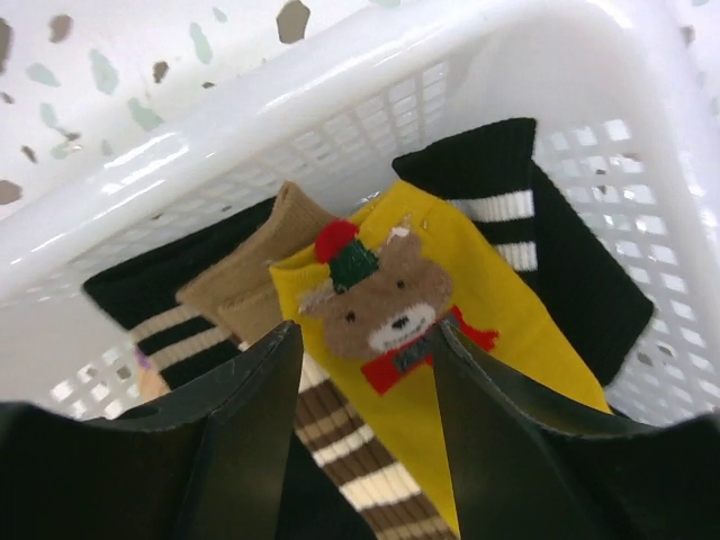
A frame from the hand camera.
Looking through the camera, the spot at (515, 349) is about 15.0 centimetres away.
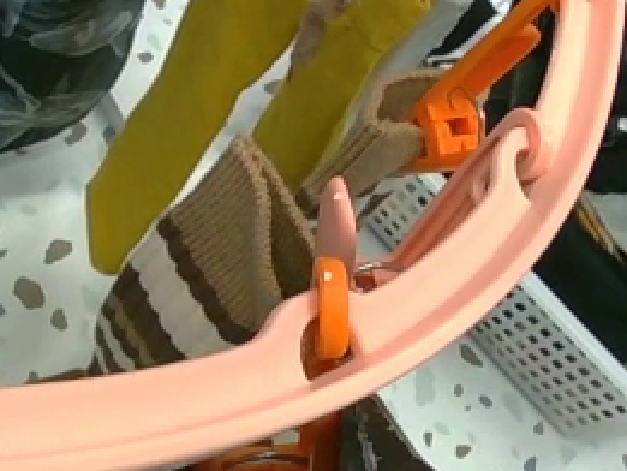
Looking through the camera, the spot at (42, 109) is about 44.4 centimetres away.
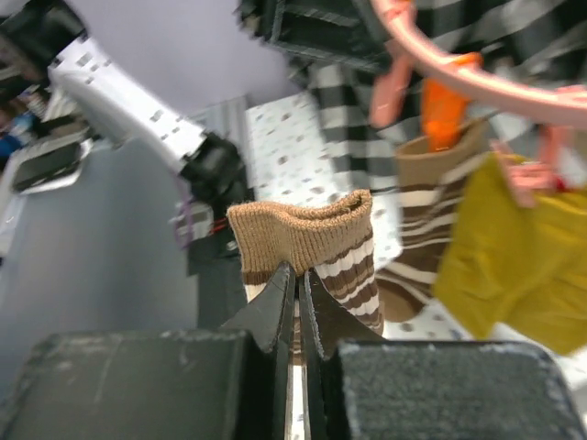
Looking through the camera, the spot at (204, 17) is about 64.5 centimetres away.
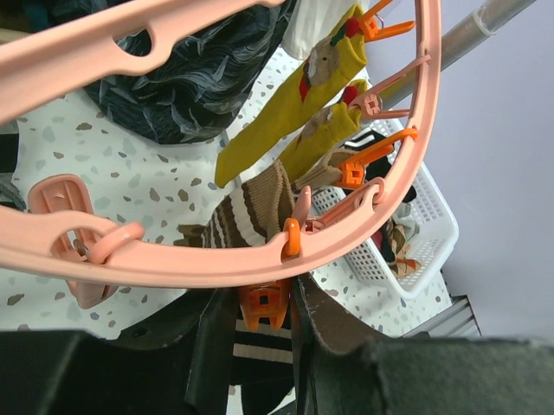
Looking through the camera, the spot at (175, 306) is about 9.1 centimetres away.
